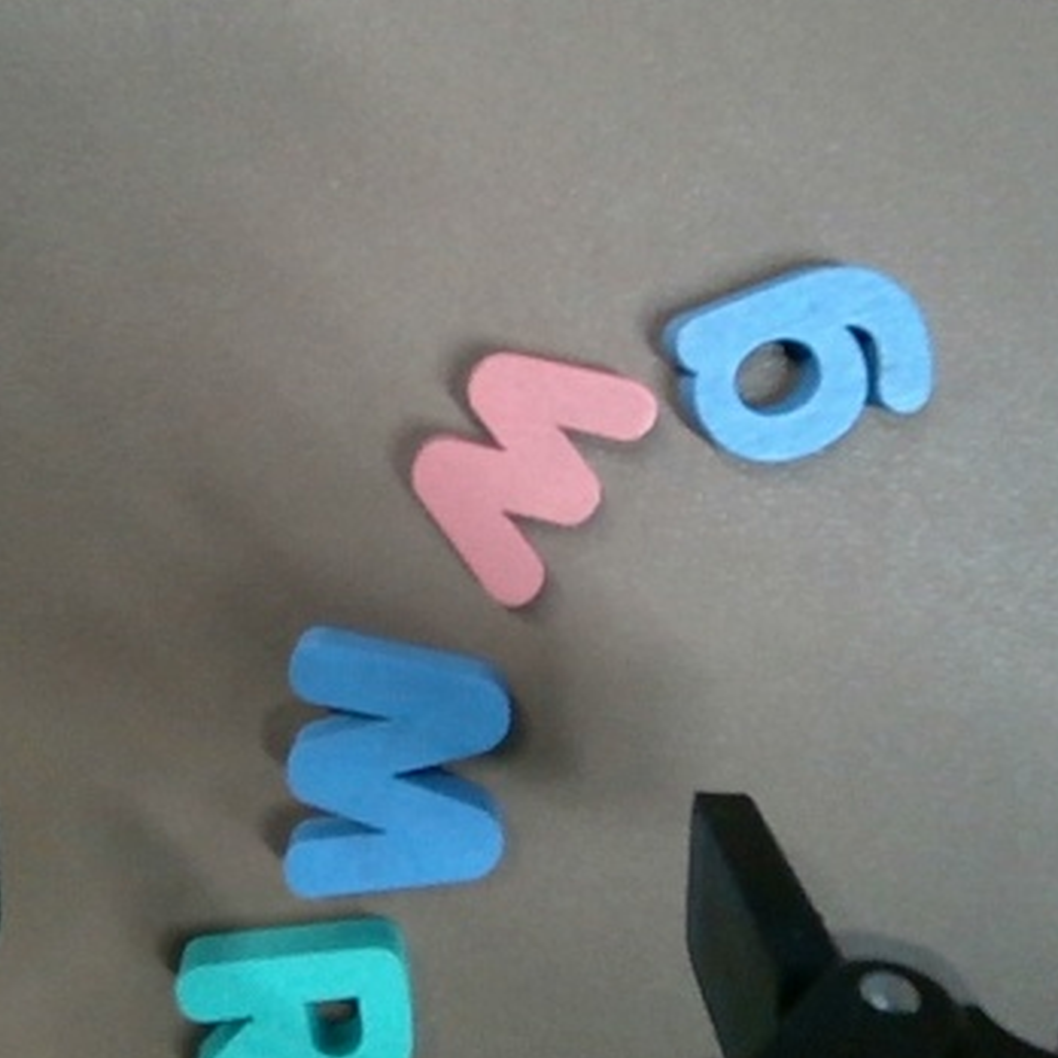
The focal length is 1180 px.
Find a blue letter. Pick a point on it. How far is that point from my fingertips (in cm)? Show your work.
Where the fingertips would meet: at (346, 850), depth ~ 16.4 cm
Blue letter: at (414, 825), depth ~ 16.7 cm
Forward = object depth - fingertip depth = 16.7 - 16.4 = 0.3 cm
Right of the fingertips ~ 1.0 cm
Down from the fingertips ~ -0.3 cm
Straight-line distance = sqrt(forward**2 + right**2 + down**2) = sqrt(0.3**2 + 1.0**2 + (-0.3)**2) = 1.1 cm
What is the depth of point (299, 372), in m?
0.166
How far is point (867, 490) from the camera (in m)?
0.168
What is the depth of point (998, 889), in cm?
17.5
